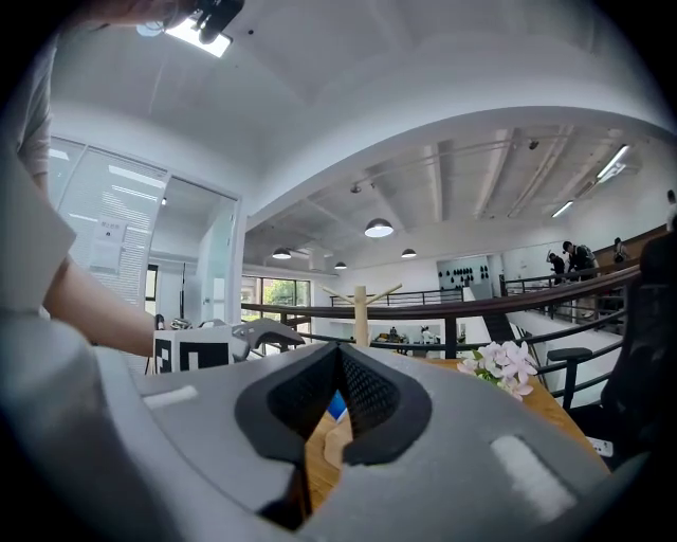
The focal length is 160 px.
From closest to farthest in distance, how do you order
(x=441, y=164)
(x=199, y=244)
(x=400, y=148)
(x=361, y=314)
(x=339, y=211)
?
(x=361, y=314)
(x=400, y=148)
(x=199, y=244)
(x=441, y=164)
(x=339, y=211)

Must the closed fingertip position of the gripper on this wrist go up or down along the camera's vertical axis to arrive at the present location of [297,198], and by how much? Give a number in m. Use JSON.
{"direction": "up", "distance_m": 0.788}

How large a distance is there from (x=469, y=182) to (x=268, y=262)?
6397 mm

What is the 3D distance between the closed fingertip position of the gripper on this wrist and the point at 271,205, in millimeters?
1964

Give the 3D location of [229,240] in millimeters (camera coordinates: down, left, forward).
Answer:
(-301, 1363, 1725)

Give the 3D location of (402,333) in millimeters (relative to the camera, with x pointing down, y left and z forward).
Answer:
(2919, -2672, 6192)

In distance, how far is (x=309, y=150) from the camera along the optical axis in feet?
4.780

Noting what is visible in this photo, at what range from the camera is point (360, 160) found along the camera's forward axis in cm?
115.7

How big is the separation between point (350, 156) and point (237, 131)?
2089 millimetres

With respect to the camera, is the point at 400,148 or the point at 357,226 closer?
the point at 400,148

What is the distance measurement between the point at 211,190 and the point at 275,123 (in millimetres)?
1437

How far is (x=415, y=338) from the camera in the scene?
593.3 cm

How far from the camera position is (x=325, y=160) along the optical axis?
1.277 metres

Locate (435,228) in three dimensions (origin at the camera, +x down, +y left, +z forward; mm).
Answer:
(-1449, -3735, 5588)

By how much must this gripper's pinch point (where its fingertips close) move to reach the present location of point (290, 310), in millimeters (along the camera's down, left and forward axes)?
(356, 435, 1262)

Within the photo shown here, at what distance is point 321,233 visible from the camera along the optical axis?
5.929 m

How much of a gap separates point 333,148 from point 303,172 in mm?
384

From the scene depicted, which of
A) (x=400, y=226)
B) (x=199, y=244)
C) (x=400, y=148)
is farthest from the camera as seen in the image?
(x=400, y=226)

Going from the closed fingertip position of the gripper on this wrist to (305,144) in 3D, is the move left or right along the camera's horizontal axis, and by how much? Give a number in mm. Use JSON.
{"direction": "left", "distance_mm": 381}

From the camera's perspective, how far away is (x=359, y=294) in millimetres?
267

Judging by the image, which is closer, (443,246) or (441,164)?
(441,164)

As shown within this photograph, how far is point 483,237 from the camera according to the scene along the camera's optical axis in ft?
15.331

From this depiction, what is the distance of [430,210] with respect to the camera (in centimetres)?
463.1

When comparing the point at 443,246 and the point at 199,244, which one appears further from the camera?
the point at 443,246

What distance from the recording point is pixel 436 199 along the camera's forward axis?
13.236 feet

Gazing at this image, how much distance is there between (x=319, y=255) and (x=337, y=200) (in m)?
1.906

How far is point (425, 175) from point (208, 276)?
4519 mm
